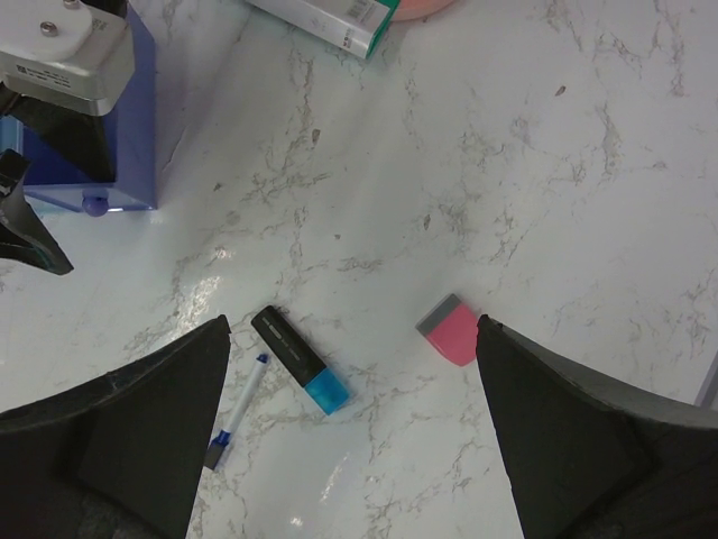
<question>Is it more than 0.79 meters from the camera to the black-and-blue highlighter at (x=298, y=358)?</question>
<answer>no</answer>
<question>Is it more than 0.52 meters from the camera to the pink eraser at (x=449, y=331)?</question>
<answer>no</answer>
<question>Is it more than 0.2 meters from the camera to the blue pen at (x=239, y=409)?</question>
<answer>yes</answer>
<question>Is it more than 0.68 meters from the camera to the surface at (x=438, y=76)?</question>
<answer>no</answer>
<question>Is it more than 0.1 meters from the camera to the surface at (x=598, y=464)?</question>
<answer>no</answer>
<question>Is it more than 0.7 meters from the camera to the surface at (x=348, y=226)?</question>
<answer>no</answer>
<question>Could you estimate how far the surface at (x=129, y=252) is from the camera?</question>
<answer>about 0.397 meters</answer>
